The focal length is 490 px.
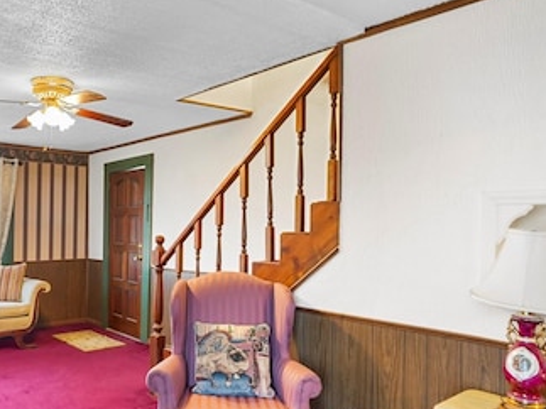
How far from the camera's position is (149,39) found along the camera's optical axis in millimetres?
2642

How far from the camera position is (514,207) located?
2304 millimetres

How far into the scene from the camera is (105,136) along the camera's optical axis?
5.23 meters

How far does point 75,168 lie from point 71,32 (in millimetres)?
4227

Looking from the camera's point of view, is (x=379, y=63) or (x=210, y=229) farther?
(x=210, y=229)

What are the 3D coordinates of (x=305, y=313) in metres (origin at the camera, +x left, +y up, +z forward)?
(-0.16, -0.62, 2.89)

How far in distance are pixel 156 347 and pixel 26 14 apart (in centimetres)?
242

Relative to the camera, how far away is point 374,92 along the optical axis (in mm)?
2737

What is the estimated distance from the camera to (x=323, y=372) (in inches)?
111

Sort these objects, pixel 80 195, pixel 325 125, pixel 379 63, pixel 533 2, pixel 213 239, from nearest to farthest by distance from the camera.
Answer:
pixel 533 2, pixel 379 63, pixel 325 125, pixel 213 239, pixel 80 195

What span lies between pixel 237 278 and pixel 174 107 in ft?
6.22

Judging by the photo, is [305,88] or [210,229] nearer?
[305,88]

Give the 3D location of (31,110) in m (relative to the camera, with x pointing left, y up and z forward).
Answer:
(2.12, 0.83, 4.01)

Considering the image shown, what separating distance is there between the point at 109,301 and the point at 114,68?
3789mm

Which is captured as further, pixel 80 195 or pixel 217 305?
pixel 80 195

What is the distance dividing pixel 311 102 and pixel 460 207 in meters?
1.88

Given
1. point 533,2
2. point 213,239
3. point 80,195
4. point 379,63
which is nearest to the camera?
point 533,2

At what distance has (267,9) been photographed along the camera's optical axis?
2.41 metres

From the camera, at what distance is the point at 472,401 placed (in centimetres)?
221

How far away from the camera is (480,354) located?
2.35 metres

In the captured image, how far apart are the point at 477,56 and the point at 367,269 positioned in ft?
3.63

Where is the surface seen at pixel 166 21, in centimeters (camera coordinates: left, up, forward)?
(54, 92, 243)

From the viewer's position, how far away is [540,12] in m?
2.29
